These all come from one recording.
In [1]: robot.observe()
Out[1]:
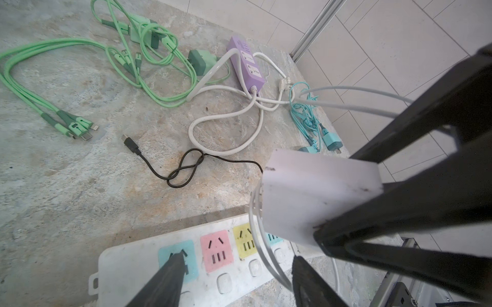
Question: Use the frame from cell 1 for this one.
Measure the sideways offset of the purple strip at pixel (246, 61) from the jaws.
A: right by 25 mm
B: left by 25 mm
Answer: A

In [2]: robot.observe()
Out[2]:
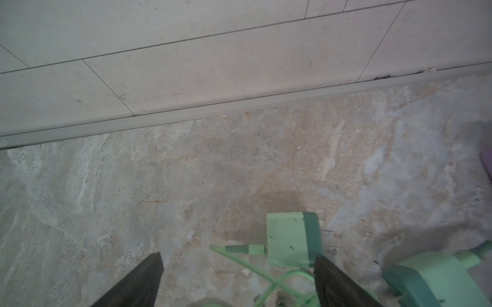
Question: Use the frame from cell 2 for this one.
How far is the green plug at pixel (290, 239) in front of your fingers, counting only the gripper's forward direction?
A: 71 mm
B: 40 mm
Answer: B

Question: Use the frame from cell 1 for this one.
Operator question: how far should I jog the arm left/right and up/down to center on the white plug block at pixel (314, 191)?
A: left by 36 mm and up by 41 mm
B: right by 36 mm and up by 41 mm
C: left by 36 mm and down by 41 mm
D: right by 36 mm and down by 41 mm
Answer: B

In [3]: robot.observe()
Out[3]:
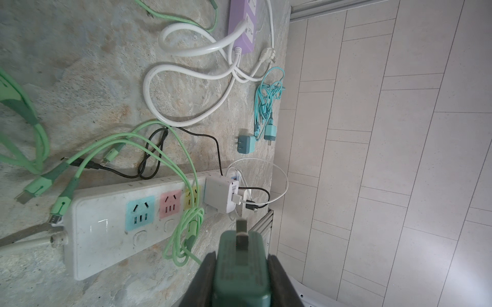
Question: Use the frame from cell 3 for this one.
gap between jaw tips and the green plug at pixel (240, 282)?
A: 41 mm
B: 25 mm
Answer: B

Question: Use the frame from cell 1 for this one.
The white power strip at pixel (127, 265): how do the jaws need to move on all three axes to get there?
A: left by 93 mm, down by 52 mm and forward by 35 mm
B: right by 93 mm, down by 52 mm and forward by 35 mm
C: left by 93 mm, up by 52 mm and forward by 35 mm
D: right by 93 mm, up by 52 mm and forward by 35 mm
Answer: A

